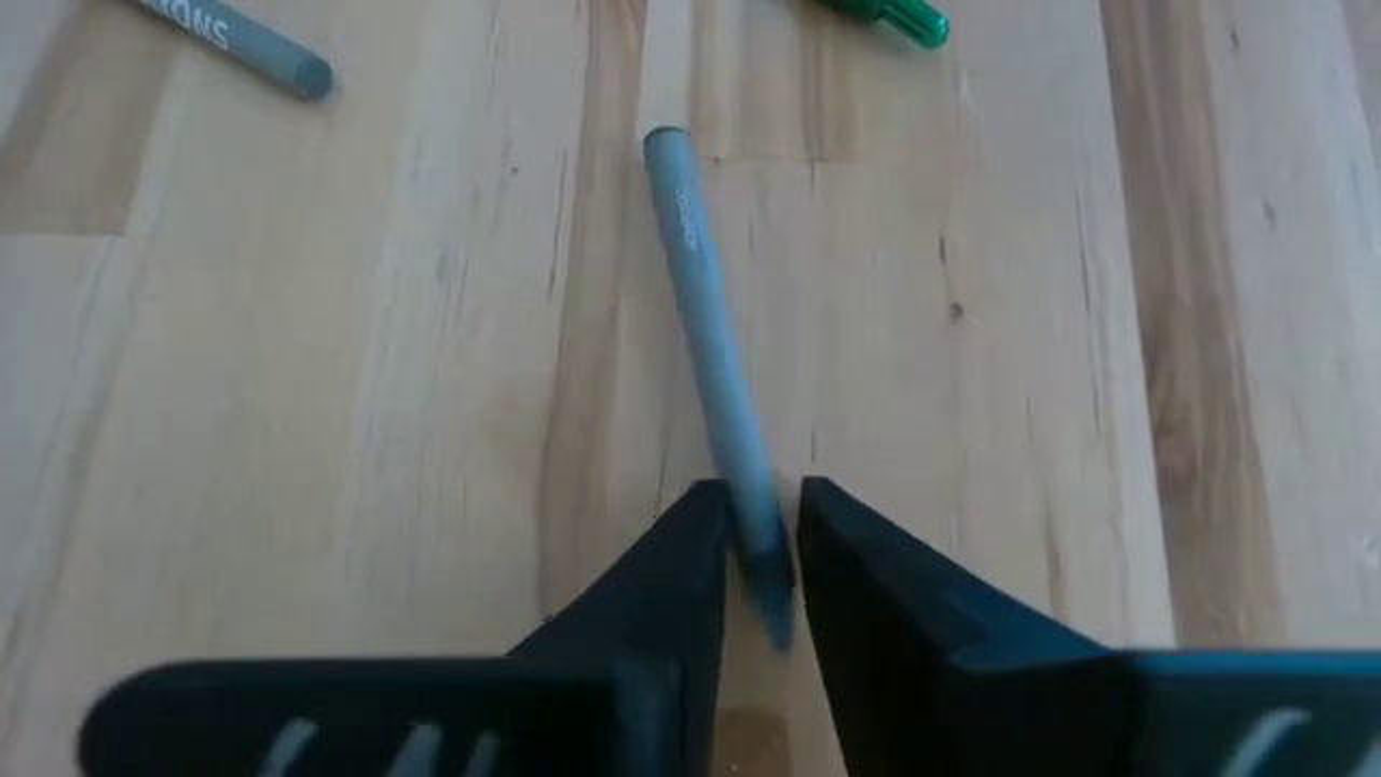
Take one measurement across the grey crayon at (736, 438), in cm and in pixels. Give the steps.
Physical size ≈ 7.5 cm
Edges: (662, 128), (787, 646)
Size in the image = √((787 − 662)² + (646 − 128)²) = 533 px
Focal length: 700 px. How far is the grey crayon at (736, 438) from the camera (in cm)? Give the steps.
Distance from the camera = focal length × physical size ÷ size in the image = 700 × 7.5 ÷ 533 = 9.8 cm
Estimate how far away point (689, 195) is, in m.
0.101
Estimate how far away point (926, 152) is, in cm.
10.5
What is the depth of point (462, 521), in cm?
9.6
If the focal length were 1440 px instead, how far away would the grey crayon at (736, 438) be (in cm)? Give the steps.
Distance from the camera = focal length × physical size ÷ size in the image = 1440 × 7.5 ÷ 533 = 20.3 cm
